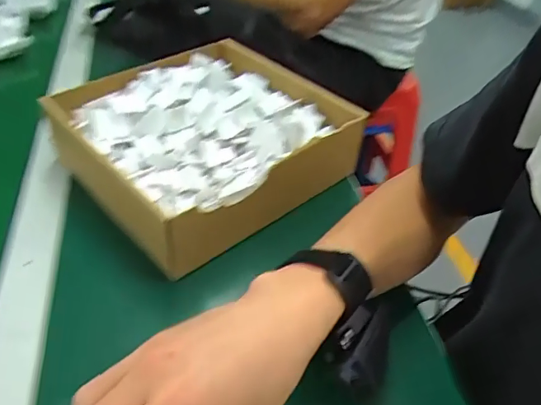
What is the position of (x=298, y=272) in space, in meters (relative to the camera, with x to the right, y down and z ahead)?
(0.018, 0.044, 0.299)

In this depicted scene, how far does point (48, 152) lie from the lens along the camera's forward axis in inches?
19.68

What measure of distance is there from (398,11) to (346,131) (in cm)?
60.6

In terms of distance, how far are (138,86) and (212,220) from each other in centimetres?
20.4

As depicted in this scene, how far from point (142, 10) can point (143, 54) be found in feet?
0.299

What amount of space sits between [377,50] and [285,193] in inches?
26.67

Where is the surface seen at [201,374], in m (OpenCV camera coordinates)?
(-0.034, 0.086, 0.233)

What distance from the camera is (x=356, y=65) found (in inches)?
44.03

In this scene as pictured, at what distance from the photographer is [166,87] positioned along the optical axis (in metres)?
0.511

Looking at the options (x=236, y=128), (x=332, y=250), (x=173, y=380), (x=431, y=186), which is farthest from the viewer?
(x=236, y=128)

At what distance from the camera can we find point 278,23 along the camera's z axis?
25.45 inches

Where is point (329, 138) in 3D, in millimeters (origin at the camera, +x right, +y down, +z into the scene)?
(54, -59, 433)

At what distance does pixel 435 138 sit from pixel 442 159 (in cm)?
2.7

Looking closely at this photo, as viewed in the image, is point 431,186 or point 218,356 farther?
point 431,186

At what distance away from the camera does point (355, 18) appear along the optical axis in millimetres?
971

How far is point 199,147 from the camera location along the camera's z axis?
1.618 feet

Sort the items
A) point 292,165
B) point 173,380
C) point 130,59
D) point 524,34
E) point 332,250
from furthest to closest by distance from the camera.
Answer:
point 524,34, point 130,59, point 292,165, point 332,250, point 173,380

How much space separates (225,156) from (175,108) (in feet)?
0.237

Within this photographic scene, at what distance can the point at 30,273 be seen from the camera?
391 millimetres

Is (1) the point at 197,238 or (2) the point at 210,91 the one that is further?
(2) the point at 210,91

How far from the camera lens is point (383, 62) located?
102.1 cm

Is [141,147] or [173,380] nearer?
[173,380]

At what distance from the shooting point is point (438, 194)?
13.85 inches
